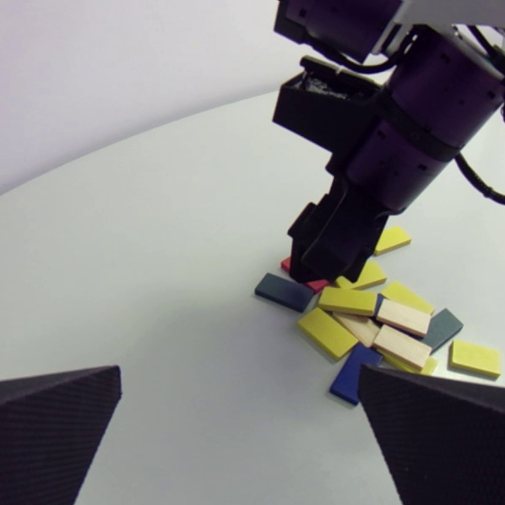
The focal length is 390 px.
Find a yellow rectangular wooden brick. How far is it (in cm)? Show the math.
Position in the image: (341, 301)
Opposite edges: (320, 297), (376, 305)
Span in the image = √((376 − 320)² + (305 − 297)²) = 57 px
True span ≈ 4.3 cm
Depth = focal length × true span ÷ span in the image = 390 × 4.3 ÷ 57 = 29.4 cm
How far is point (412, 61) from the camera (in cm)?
15.5
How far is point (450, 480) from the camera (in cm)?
6.1
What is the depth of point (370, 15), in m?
0.14
